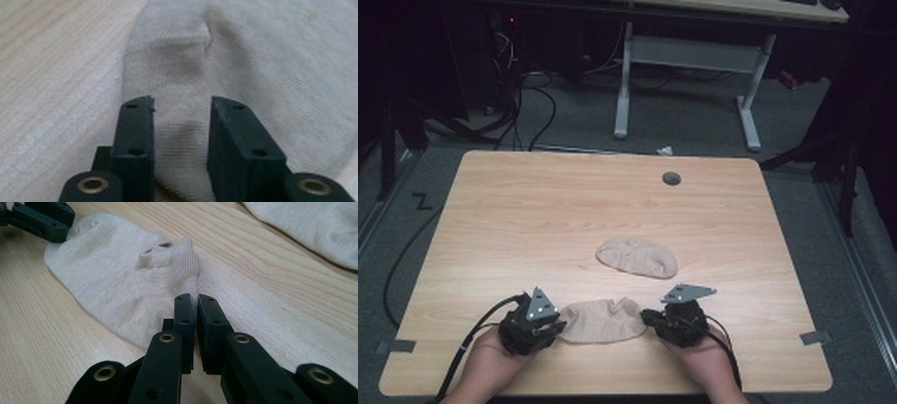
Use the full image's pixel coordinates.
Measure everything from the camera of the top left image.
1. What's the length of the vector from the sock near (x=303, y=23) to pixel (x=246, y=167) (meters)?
0.066 meters or so.
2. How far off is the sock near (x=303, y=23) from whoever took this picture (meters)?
Close to 0.119 meters.
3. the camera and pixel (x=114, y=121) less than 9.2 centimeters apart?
no
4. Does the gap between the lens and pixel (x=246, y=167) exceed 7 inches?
no
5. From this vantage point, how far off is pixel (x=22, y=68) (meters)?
The camera is 0.124 meters from pixel (x=22, y=68).
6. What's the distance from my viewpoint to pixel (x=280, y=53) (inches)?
Its depth is about 4.3 inches.
